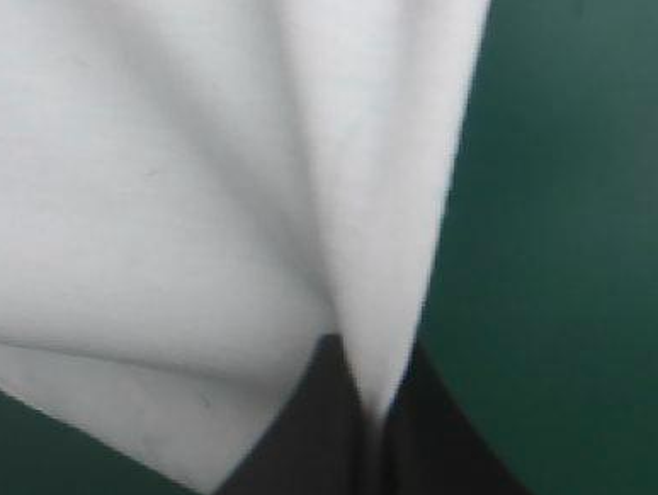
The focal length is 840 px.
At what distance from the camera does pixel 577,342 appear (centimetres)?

22.0cm

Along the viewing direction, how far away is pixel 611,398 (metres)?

0.224m

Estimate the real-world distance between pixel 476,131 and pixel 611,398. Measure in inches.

3.2in

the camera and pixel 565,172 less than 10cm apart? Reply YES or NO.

NO

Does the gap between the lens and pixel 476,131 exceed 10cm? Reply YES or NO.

YES

